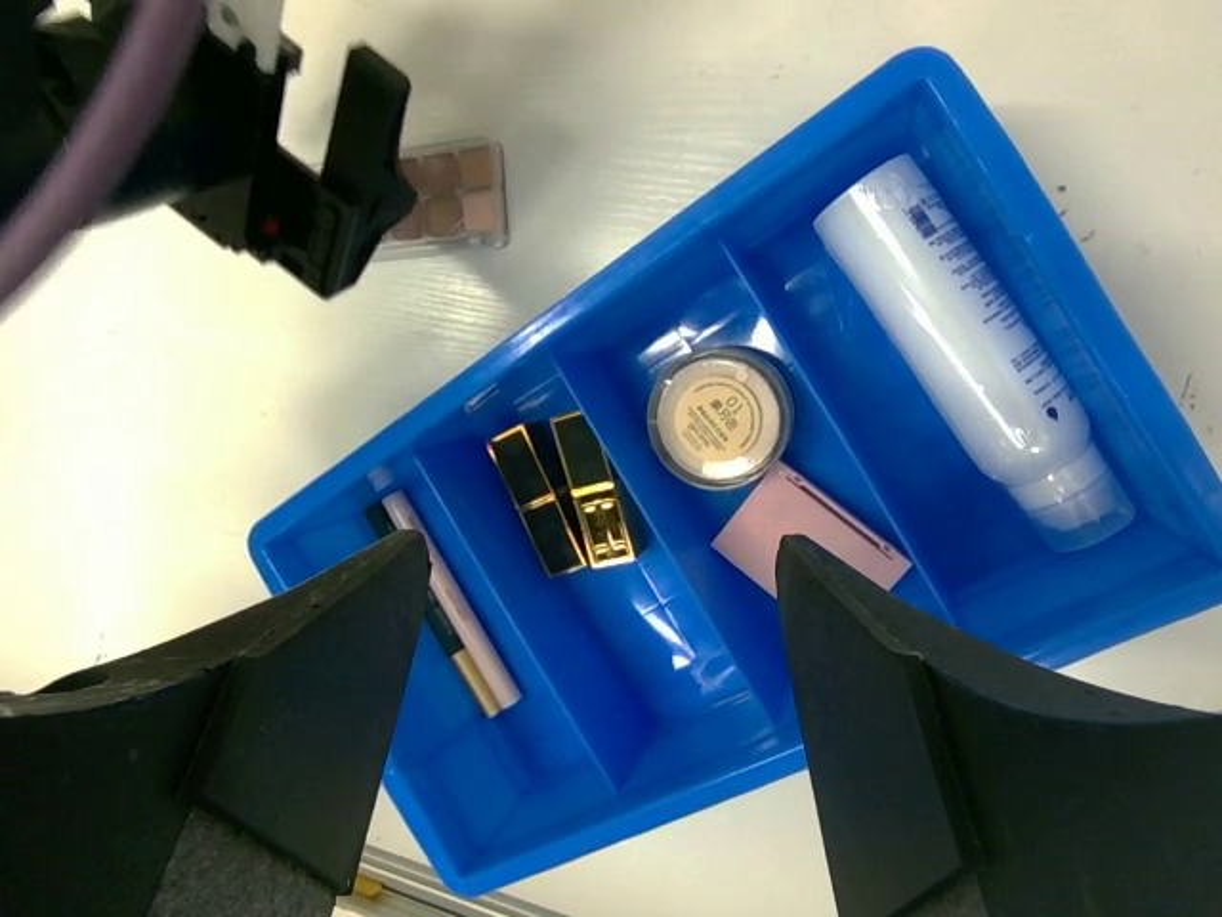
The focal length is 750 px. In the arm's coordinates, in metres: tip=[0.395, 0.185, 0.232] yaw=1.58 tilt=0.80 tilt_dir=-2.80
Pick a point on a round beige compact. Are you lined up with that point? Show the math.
Round beige compact: pixel (720, 415)
Spot straight below the gripper: (754, 445)
Error right in the image ~ -0.015 m
Error up in the image ~ 0.012 m
Image right, in the arm's axes = (cos(yaw), sin(yaw)) = (cos(1.58), sin(1.58)) = (-0.009, 1.000)
Image up, in the arm's axes = (-sin(yaw), cos(yaw)) = (-1.000, -0.009)
Move = error right * image right + error up * image up = -0.015 * (-0.009, 1.000) + 0.012 * (-1.000, -0.009) = (-0.012, -0.015) m
Target = tip + move = (0.395, 0.185) + (-0.012, -0.015) = (0.383, 0.170) m
Length of the move = sqrt((-0.012)**2 + (-0.015)**2) = 0.019 m
Lined up (within 0.02 m)? 0.019 < 0.02, so yes
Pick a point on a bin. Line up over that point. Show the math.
Bin: pixel (917, 96)
Spot straight below the gripper: (754, 445)
Error right in the image ~ 0.058 m
Error up in the image ~ 0.121 m
Image right, in the arm's axes = (cos(yaw), sin(yaw)) = (cos(1.58), sin(1.58)) = (-0.009, 1.000)
Image up, in the arm's axes = (-sin(yaw), cos(yaw)) = (-1.000, -0.009)
Move = error right * image right + error up * image up = 0.058 * (-0.009, 1.000) + 0.121 * (-1.000, -0.009) = (-0.122, 0.057) m
Target = tip + move = (0.395, 0.185) + (-0.122, 0.057) = (0.273, 0.242) m
Length of the move = sqrt((-0.122)**2 + 0.057**2) = 0.135 m
Lined up to begin with (within 0.02 m)? 0.135 >= 0.02, so no
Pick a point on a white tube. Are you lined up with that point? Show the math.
White tube: pixel (974, 344)
Spot straight below the gripper: (754, 445)
Error right in the image ~ 0.082 m
Error up in the image ~ 0.041 m
Image right, in the arm's axes = (cos(yaw), sin(yaw)) = (cos(1.58), sin(1.58)) = (-0.009, 1.000)
Image up, in the arm's axes = (-sin(yaw), cos(yaw)) = (-1.000, -0.009)
Move = error right * image right + error up * image up = 0.082 * (-0.009, 1.000) + 0.041 * (-1.000, -0.009) = (-0.042, 0.082) m
Target = tip + move = (0.395, 0.185) + (-0.042, 0.082) = (0.353, 0.267) m
Length of the move = sqrt((-0.042)**2 + 0.082**2) = 0.092 m
Lined up (within 0.02 m)? 0.092 >= 0.02, so no
